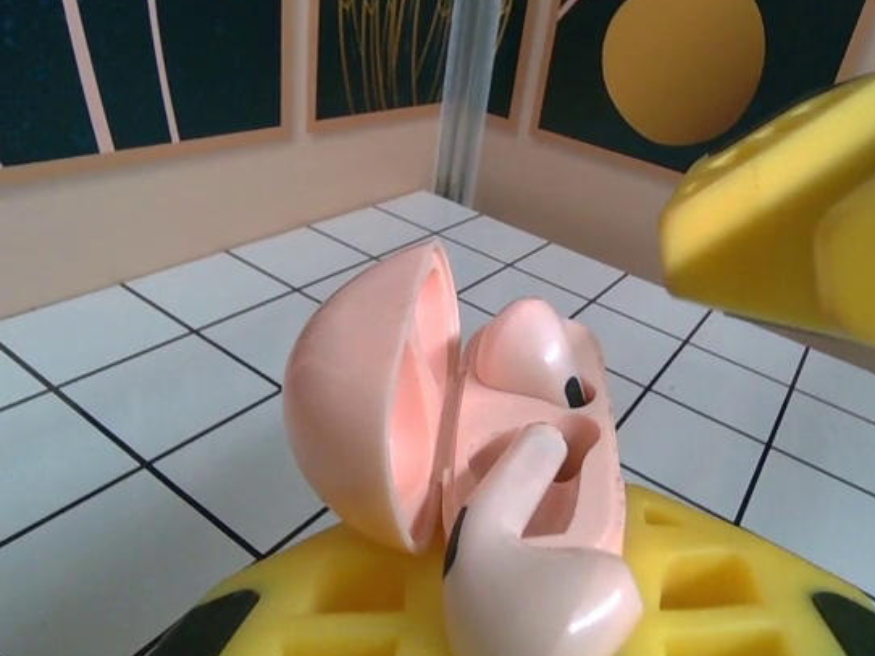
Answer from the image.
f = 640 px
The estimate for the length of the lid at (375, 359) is 3.3 cm.
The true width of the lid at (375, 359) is 2.0 cm.
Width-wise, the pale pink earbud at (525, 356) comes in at 1.3 cm.
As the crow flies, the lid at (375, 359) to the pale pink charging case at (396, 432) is 0.9 cm.
